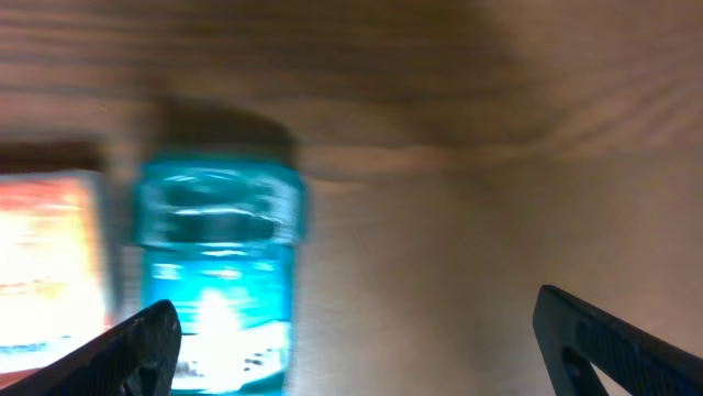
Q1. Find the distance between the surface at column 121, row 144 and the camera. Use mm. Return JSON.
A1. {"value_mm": 159}

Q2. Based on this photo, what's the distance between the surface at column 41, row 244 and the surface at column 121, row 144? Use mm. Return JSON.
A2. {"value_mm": 52}

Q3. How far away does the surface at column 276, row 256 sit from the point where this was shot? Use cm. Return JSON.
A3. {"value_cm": 15}

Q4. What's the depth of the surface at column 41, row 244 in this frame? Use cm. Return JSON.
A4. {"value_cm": 13}

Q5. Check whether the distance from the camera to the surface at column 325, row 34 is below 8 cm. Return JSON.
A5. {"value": false}

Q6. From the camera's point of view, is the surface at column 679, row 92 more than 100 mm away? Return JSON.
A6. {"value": true}

